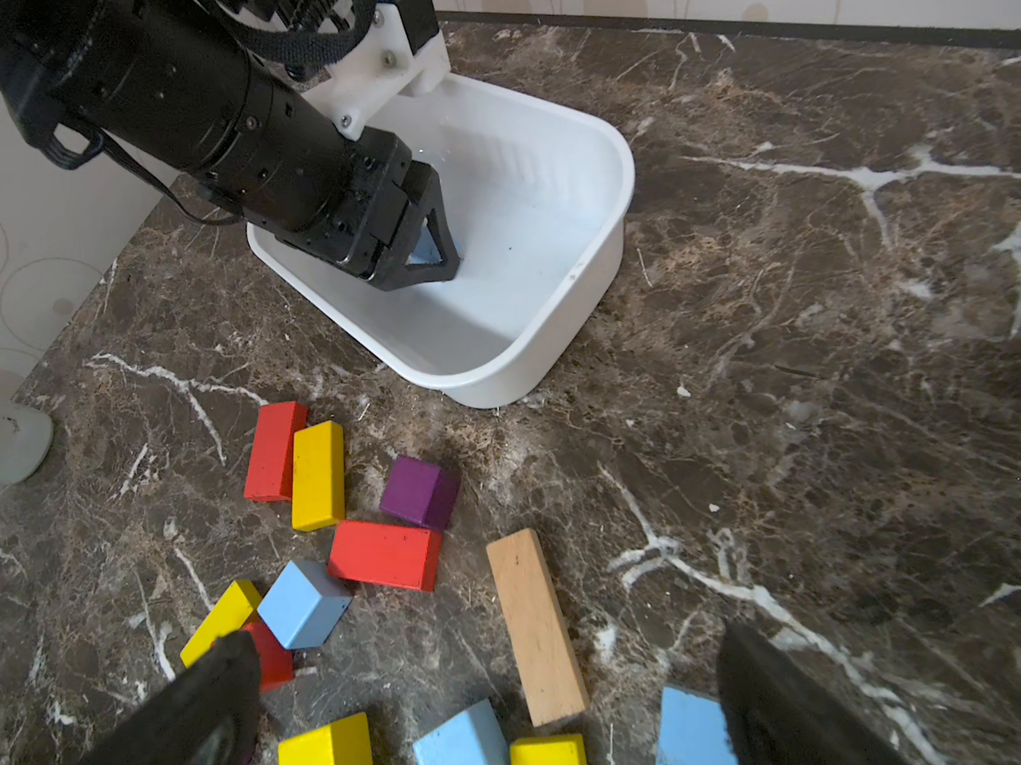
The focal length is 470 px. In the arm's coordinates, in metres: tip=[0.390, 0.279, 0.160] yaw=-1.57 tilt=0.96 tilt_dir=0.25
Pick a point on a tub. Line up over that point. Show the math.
Tub: pixel (588, 276)
Going straight down, the gripper lands at: (593, 642)
Error right in the picture ≈ 0.020 m
Error up in the picture ≈ 0.152 m
Picture right, in the arm's axes = (cos(yaw), sin(yaw)) = (cos(-1.57), sin(-1.57)) = (0.001, -1.000)
Picture up, in the arm's axes = (-sin(yaw), cos(yaw)) = (1.000, 0.001)
Move = error right × picture right + error up × picture up = 0.020 × (0.001, -1.000) + 0.152 × (1.000, 0.001) = (0.152, -0.020) m
Target = tip + move = (0.390, 0.279) + (0.152, -0.020) = (0.542, 0.259) m
Length of the move = √(0.152² + (-0.020)²) = 0.153 m
Lined up to begin with (within 0.02 m)? 0.153 ≥ 0.02, so no
